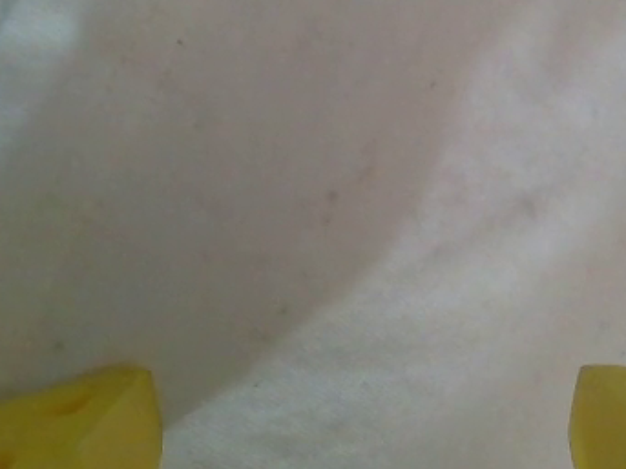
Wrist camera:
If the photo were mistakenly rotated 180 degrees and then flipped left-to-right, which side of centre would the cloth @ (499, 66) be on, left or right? right
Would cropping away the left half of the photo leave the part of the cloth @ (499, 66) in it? yes
